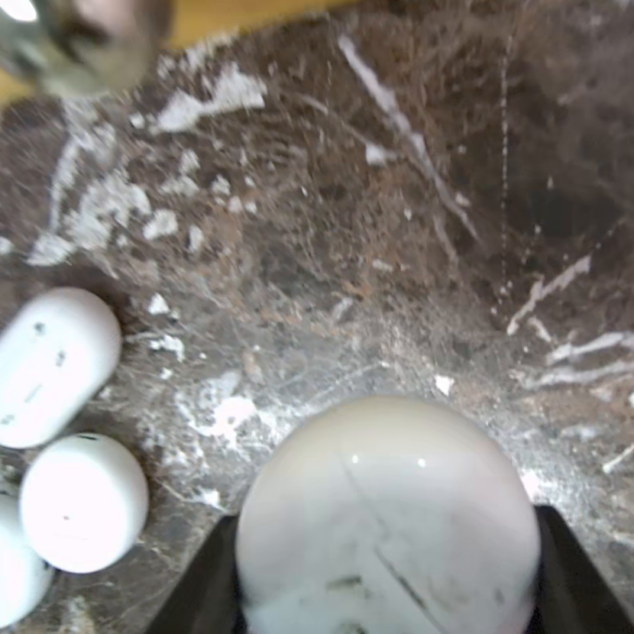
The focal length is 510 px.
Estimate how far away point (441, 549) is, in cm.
7.2
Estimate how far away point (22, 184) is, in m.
0.216
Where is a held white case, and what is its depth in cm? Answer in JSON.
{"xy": [382, 587], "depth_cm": 7.1}
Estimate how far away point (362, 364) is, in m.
0.199
